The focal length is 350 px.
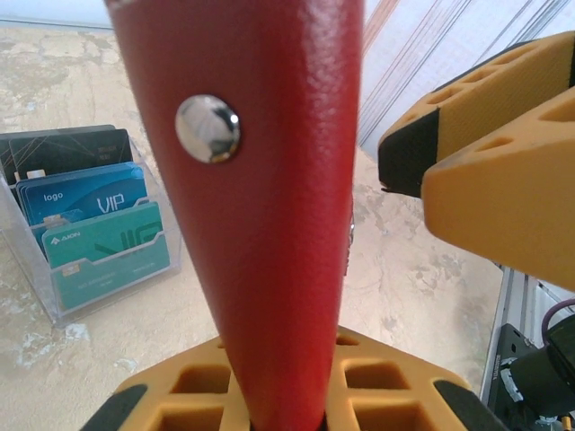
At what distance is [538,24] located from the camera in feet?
1.750

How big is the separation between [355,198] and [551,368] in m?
0.308

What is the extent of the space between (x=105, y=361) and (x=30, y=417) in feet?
0.156

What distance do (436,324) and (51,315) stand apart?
0.403 meters

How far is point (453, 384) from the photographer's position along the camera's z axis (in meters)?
0.061

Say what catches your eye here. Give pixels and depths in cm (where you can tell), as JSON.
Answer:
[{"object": "red cover", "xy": [270, 224], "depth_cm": 3.6}, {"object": "clear stand", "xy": [110, 278]}]

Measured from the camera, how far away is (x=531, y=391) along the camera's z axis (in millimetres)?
376

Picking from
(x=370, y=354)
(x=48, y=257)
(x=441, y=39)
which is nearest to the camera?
(x=370, y=354)

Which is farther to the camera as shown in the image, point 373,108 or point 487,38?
point 373,108

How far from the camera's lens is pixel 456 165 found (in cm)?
6.6

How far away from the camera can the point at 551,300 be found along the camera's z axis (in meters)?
0.622

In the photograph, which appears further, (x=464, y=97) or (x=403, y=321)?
(x=403, y=321)

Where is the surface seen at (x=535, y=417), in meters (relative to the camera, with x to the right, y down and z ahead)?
(0.278, 0.225, 0.382)

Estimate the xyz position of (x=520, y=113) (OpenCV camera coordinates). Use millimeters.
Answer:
(69, -29, 100)

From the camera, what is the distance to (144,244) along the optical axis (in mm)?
273

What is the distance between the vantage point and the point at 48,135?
0.255 meters

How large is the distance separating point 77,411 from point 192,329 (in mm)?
92

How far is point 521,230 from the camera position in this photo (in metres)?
0.062
